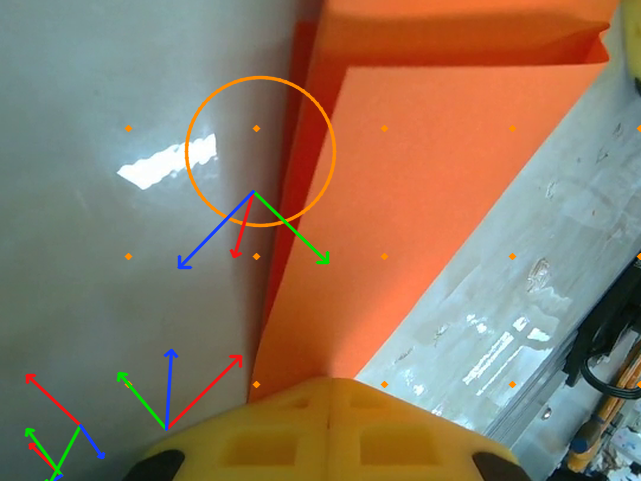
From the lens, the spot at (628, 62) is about fourteen centimetres away.
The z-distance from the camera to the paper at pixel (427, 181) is eight centimetres.
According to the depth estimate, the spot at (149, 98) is four centimetres from the camera.
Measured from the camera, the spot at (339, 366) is nine centimetres away.
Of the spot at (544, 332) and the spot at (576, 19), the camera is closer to the spot at (576, 19).
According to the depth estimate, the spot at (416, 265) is nine centimetres from the camera.
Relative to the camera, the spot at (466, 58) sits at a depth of seven centimetres.
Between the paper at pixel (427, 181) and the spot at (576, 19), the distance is five centimetres.
